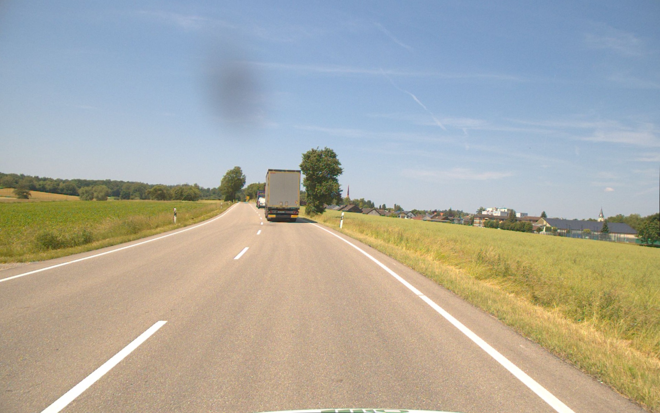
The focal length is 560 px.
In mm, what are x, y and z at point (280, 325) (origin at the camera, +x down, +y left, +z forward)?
(1481, 698, 7041)

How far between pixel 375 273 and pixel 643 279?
30.3ft

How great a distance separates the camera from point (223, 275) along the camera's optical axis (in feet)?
38.8

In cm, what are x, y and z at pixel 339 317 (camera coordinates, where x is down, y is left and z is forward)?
(149, -5, 763)

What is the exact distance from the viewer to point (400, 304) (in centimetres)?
874

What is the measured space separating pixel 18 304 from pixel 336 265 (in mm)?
7538

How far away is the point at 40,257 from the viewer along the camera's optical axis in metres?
15.0

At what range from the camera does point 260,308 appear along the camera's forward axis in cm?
820

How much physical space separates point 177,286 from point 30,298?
241 centimetres

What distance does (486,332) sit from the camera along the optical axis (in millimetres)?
6733

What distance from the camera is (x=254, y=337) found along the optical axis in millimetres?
6569

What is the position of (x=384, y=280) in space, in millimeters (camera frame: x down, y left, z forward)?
(1504, -1001, 11393)

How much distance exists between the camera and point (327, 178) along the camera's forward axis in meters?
78.1

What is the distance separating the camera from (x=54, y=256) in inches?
587

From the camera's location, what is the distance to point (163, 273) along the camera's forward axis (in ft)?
39.3

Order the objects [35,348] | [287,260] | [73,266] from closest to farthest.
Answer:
1. [35,348]
2. [73,266]
3. [287,260]

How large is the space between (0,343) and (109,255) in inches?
391

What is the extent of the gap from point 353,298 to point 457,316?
6.59ft

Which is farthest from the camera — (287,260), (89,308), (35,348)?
(287,260)

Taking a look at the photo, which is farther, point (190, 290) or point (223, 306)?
point (190, 290)

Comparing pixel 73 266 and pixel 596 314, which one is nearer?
pixel 596 314

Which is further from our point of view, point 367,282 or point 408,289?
point 367,282

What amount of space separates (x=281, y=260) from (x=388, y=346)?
361 inches
